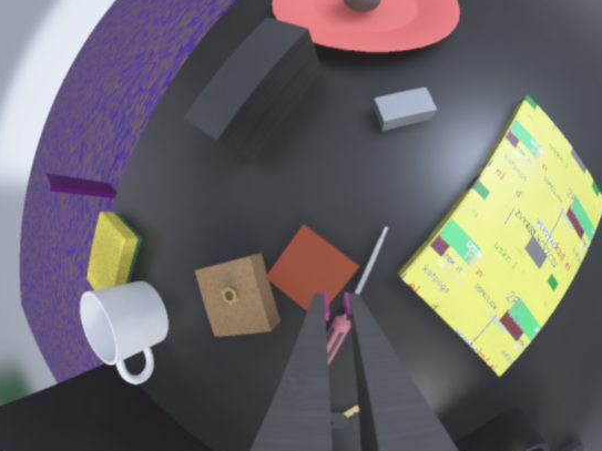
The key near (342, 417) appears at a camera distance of 7.4 inches.
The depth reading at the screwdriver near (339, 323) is 7.1 inches.
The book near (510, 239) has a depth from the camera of 5.8 inches.
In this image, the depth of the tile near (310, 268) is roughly 7.7 inches.
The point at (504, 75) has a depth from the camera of 6.1 inches.
